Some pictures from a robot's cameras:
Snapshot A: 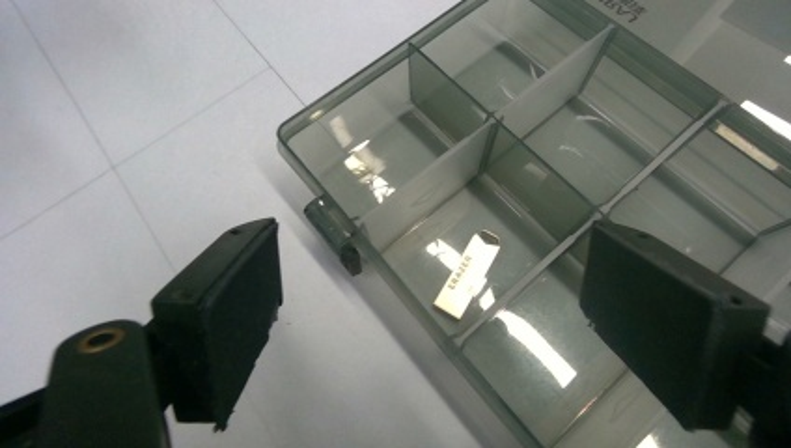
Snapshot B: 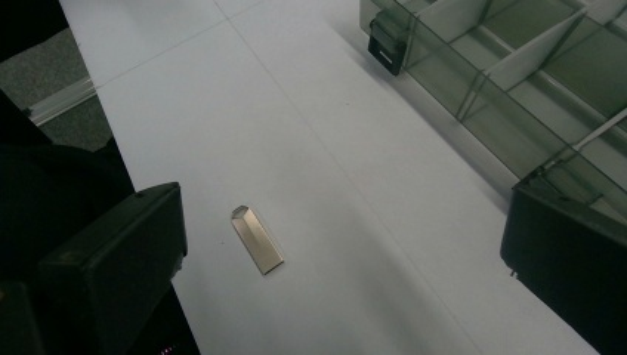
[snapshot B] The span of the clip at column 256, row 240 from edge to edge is 14 millimetres.
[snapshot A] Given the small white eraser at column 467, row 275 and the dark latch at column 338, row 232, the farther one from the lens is the small white eraser.
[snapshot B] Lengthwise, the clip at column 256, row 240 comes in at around 40 millimetres.
